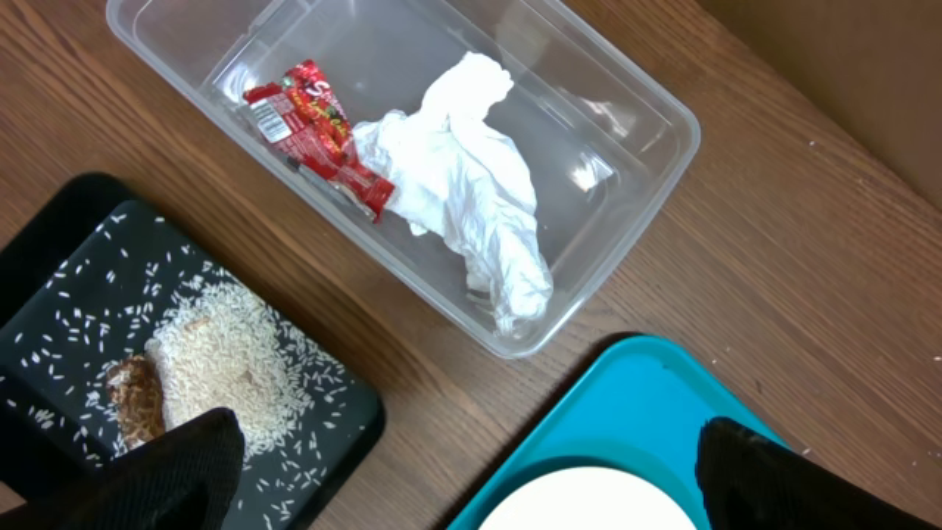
How far to go forward till I'm level with the teal tray near (x=623, y=424) (m)?
Answer:
Measured along the approach axis, the fingertips are short of the teal tray near (x=623, y=424) by 0.209 meters.
Which direction, left or right, aligns the end effector with the red wrapper near (x=296, y=108)?
Answer:
In this image, the red wrapper near (x=296, y=108) sits on the gripper's left.
What two moves in the plane at right angles to the fingers would put the TCP in line with the white plate near (x=580, y=498) (m)?
Answer:
The gripper is lined up with the white plate near (x=580, y=498) once it moves 0.081 meters to the right and 0.242 meters down.
Looking at this frame, should the TCP go left to align with the brown food scrap near (x=136, y=392)? Reply YES or NO.
Answer:
YES
Is the teal tray near (x=623, y=424) to your left, gripper-wise? Reply YES or NO.
Answer:
NO
With 0.12 meters more along my pointing direction, would I still be short of the red wrapper near (x=296, y=108)? Reply YES or NO.
Answer:
YES
